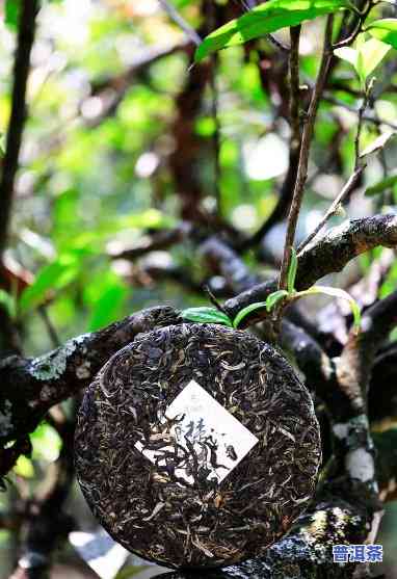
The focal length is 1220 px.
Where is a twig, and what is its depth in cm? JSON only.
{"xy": [306, 152], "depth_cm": 99.1}
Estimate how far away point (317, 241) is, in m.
1.090
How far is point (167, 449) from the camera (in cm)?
99.1
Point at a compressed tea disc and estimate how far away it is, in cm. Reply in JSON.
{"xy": [197, 445], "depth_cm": 99.1}
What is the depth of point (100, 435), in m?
1.021
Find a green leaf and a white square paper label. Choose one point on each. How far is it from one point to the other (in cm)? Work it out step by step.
Green leaf: pixel (336, 294), depth ≈ 102.1 cm
White square paper label: pixel (197, 438), depth ≈ 99.2 cm
Difference across the image ≈ 16.4 cm
Depth difference = 102.1 − 99.2 = 2.9 cm
Distance = √(difference across the image² + depth difference²) = √(16.4² + 2.9²) = 16.7 cm
